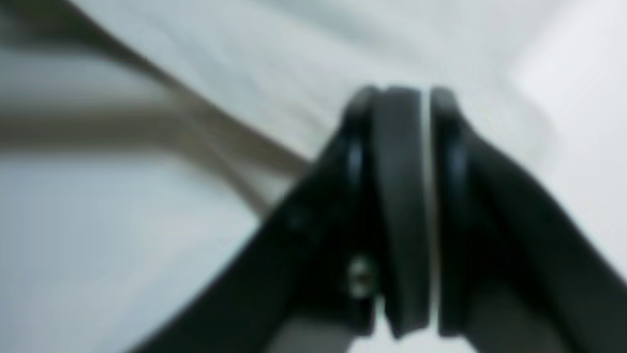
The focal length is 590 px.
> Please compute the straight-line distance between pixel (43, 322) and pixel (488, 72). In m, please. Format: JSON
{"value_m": 0.189}
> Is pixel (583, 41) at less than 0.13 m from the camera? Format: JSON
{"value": false}
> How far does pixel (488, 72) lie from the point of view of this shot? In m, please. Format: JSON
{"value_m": 0.228}
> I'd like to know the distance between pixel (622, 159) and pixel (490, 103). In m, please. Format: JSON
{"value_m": 0.060}
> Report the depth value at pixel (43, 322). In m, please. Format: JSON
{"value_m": 0.230}
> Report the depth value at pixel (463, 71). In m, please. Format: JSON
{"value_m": 0.228}
